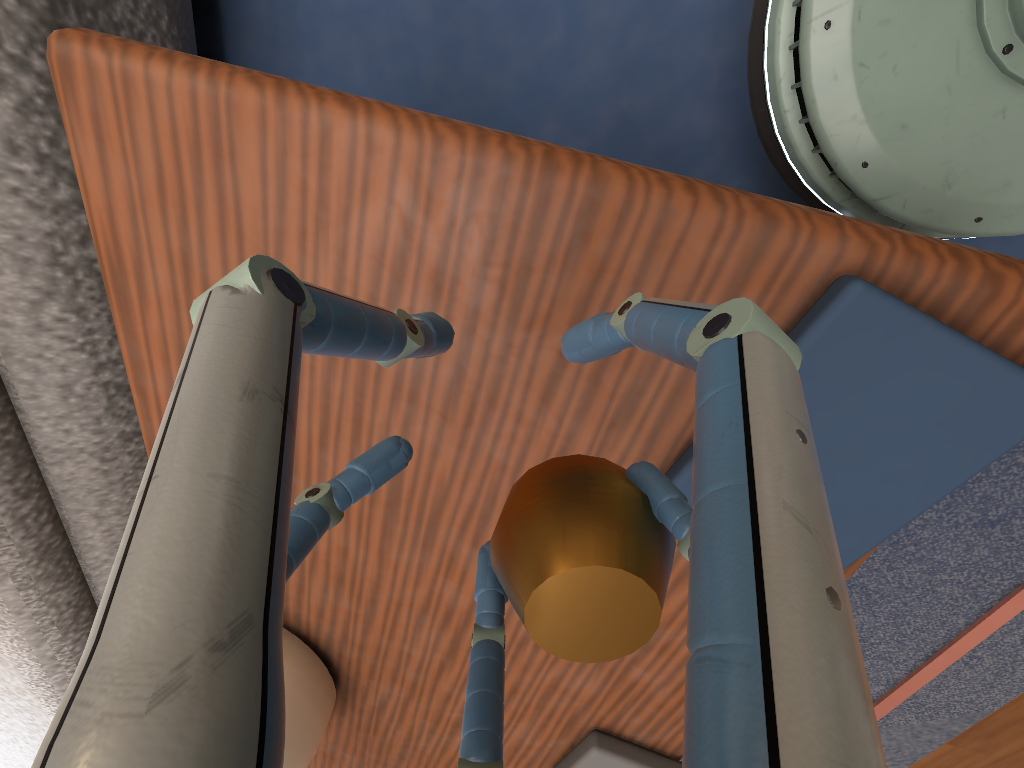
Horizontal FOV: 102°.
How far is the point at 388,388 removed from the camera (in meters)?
0.387

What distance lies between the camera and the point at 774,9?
0.395 meters

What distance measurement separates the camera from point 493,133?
0.293 m

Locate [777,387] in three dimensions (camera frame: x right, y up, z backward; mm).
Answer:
(38, -1, -60)

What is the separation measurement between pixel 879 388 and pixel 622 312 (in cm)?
28.5

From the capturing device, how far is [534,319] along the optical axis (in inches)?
13.23

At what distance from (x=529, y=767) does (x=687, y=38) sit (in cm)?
110.2

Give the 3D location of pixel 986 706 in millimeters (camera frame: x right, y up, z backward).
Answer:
(1183, -804, -1041)

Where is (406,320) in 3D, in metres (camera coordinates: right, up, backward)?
(-0.030, 0.018, -0.118)

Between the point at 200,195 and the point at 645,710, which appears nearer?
the point at 200,195

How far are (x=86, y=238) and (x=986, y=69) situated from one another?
0.902m

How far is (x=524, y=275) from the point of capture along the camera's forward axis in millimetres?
321

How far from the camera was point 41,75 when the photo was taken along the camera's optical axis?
0.409 m

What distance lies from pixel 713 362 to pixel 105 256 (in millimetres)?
508

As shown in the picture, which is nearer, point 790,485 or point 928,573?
point 790,485

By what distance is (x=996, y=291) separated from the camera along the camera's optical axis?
27.9 centimetres

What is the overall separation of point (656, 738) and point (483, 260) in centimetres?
67.8

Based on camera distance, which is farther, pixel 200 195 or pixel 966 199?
pixel 966 199

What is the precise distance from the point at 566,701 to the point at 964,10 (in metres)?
0.823

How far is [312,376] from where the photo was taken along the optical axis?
39.4 centimetres

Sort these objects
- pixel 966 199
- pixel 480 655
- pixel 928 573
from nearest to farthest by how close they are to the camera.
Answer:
1. pixel 480 655
2. pixel 966 199
3. pixel 928 573

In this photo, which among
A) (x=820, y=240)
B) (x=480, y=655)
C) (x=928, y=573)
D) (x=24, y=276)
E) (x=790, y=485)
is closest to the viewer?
(x=790, y=485)

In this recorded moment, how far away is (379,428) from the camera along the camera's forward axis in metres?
0.410
